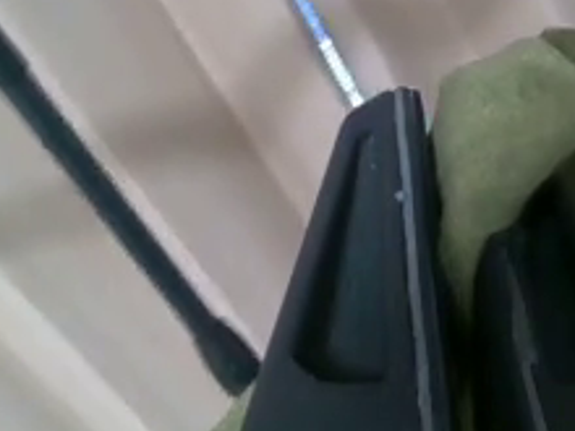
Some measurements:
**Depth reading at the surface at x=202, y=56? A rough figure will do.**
64 cm.

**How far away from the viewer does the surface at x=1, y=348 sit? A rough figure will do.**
81 cm.

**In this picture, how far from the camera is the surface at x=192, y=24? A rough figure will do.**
63 cm.

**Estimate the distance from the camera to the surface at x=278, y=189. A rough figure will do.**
72 cm.

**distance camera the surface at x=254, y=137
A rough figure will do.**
69 cm.

